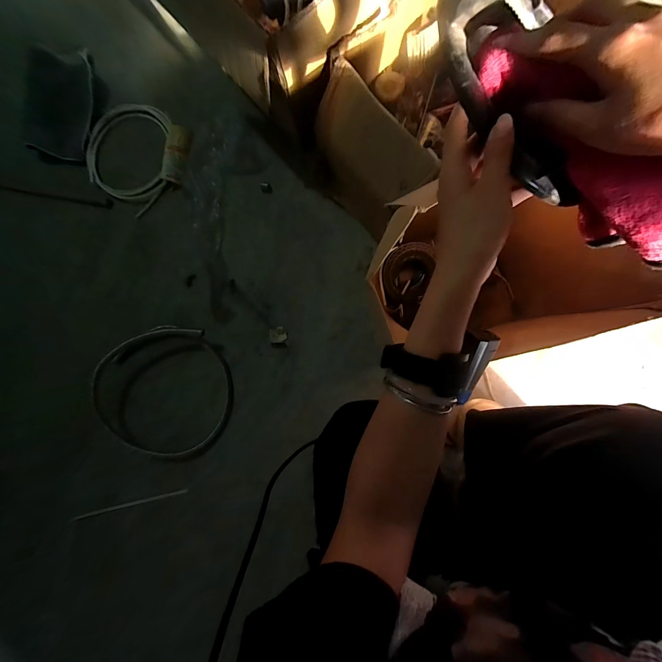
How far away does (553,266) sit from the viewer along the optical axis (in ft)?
1.544

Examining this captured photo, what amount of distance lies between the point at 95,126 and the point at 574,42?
1.098 meters

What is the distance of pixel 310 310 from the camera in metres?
0.693

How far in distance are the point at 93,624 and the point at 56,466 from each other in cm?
40.0

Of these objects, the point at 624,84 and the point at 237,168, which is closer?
the point at 624,84

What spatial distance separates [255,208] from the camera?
0.707 m

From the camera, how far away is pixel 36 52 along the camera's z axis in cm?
76.6

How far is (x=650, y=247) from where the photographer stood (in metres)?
0.217

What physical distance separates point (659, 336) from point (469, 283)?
0.670m

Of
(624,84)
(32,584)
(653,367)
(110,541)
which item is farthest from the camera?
(32,584)

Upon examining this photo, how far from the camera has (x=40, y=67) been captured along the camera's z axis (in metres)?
0.777

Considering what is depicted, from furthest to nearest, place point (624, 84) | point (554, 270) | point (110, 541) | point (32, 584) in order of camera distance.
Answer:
point (32, 584) → point (110, 541) → point (554, 270) → point (624, 84)

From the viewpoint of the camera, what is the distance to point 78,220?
0.782 metres

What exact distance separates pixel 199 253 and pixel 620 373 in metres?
0.990

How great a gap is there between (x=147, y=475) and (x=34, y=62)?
3.575 feet

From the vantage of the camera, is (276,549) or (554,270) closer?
(554,270)

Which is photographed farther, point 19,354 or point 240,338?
point 240,338

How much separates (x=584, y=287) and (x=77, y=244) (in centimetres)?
108.8

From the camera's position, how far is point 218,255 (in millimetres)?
718

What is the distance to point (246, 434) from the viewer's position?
0.696 meters

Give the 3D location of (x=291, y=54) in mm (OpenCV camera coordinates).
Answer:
(-66, -461, 493)

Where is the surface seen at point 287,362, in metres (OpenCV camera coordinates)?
(-0.102, 0.074, 0.693)

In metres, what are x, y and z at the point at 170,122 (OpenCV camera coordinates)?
(-0.418, -0.544, 0.770)
